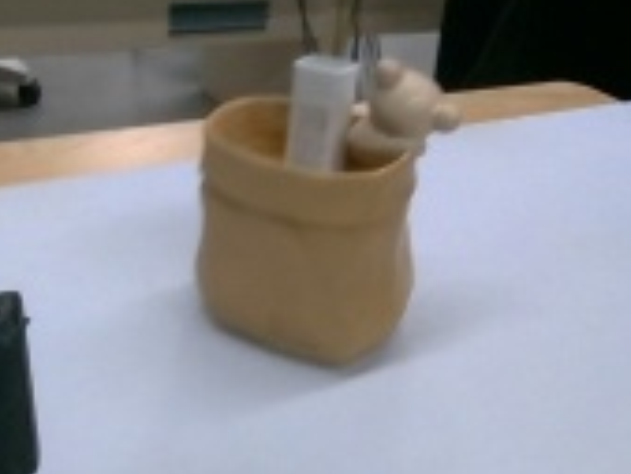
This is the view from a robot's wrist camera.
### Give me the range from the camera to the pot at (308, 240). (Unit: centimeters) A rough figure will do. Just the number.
28

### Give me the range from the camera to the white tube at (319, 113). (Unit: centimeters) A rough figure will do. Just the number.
30

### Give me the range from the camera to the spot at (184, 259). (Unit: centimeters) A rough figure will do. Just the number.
36

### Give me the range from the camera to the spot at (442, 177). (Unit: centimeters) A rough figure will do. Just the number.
47

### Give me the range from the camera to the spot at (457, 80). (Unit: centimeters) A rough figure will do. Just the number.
159

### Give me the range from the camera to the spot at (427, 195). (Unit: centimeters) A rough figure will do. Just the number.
44

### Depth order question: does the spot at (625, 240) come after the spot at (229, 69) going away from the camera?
No

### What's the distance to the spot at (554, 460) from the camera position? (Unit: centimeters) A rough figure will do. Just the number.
28

